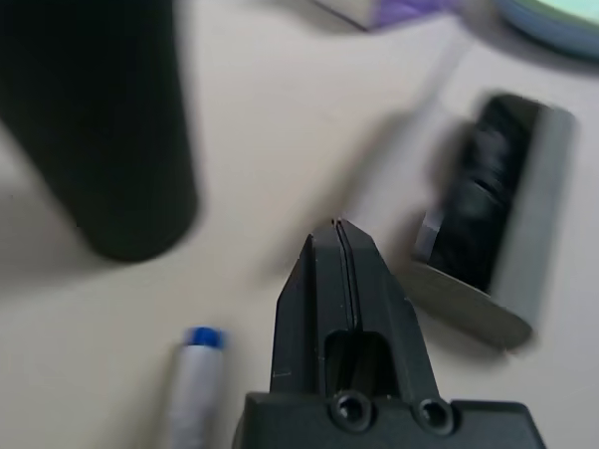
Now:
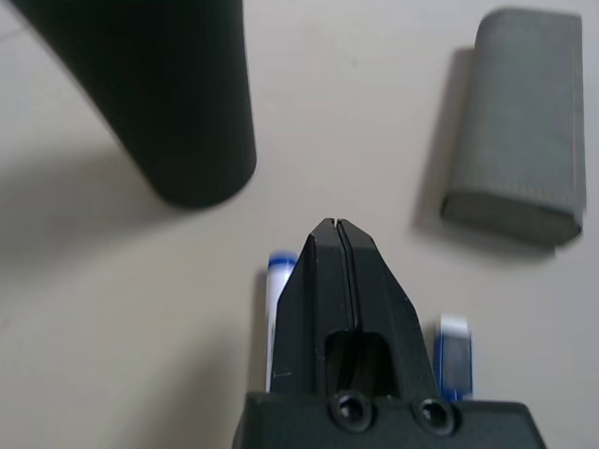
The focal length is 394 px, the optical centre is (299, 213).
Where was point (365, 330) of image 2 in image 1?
on the gripper
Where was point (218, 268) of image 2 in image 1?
[133, 332]
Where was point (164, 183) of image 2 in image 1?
[87, 231]
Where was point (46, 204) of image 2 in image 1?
out of view
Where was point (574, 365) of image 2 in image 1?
out of view
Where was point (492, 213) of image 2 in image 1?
[441, 303]
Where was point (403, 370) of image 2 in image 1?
on the gripper
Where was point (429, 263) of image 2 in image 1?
hidden
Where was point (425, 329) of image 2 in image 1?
hidden
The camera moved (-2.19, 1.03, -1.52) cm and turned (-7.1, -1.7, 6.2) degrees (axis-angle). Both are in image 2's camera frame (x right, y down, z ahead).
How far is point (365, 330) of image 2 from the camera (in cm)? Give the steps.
Same point in image 1: it moves with the camera, so can't triangulate
Depth ≈ 8.1 cm
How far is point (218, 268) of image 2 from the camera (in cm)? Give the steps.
Same point in image 1: (133, 332)
Lens distortion: small
Without the rotation = (133, 332) rotated by (7.1, 1.7, -6.2) degrees = (162, 295)
Shift in x = 162 - 218 = -56 px
Pixels from centre = 162 - 299 = -137 px
Depth = (focal length · move right - pixels from centre · move ahead) / shift = (394 · (-2.19) - (-137) · (-1.52)) / (-56) = (-862.86 - 208.24) / (-56) = -1071.1 / (-56) = 19.1 cm
